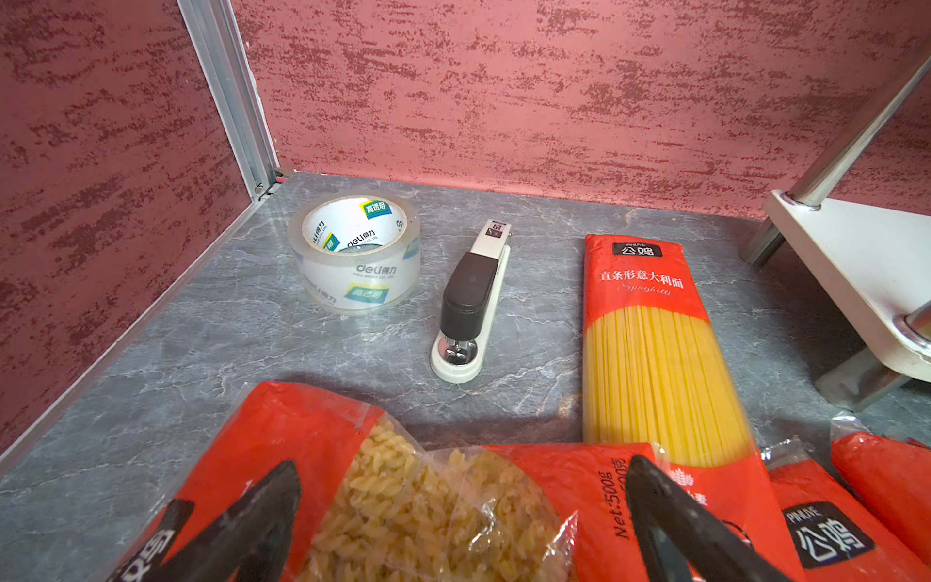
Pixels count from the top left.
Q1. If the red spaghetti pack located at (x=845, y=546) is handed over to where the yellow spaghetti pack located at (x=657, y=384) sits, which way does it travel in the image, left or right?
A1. left

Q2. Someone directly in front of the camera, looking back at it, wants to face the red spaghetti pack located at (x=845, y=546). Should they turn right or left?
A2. left

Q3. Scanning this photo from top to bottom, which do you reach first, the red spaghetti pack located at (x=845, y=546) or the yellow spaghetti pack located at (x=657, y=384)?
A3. the yellow spaghetti pack

